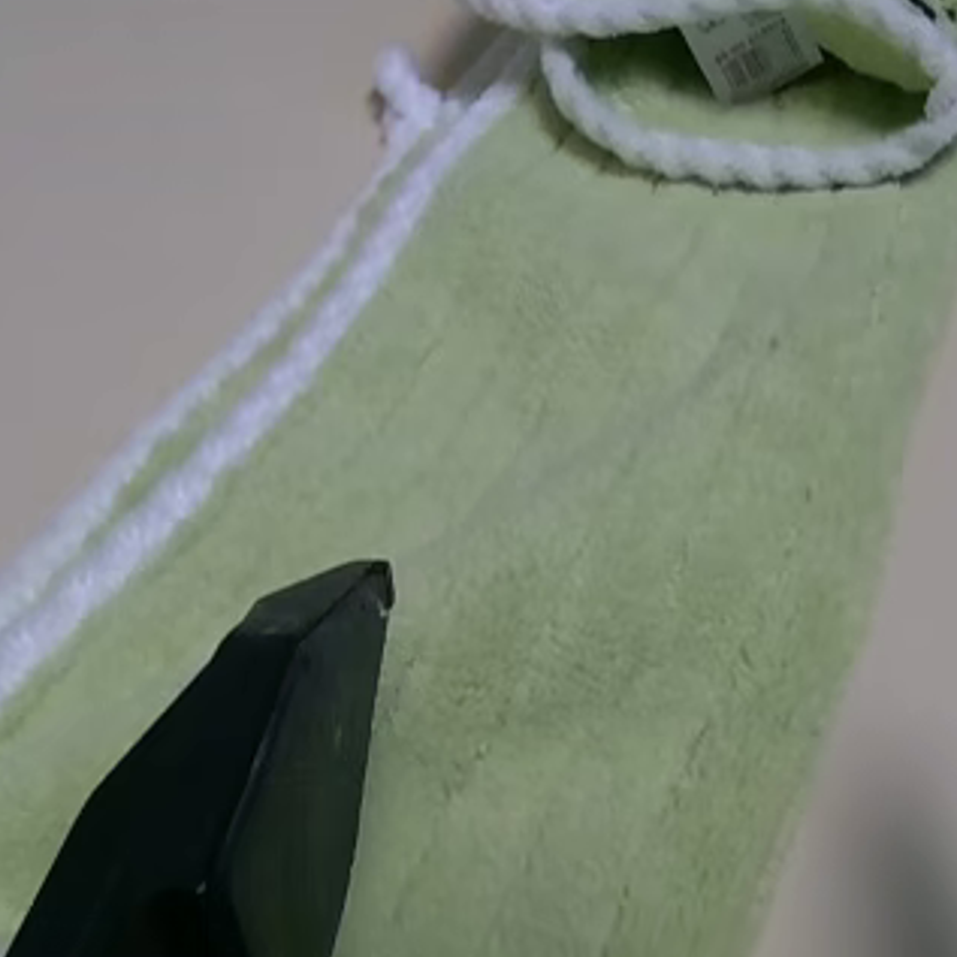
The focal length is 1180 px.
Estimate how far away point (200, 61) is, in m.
0.30
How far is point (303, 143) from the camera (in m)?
0.27
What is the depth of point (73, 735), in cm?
16.0
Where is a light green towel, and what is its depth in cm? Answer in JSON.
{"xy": [602, 393], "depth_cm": 20.3}
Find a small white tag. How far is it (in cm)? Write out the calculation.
Pixel: (750, 55)
Endpoints: (701, 66), (809, 39)
Size in pixels = √((809 - 701)² + (66 - 39)²) = 111 px
True size ≈ 2.5 cm
Depth = focal length × true size / size in pixels = 1180 × 2.5 / 111 = 26.6 cm
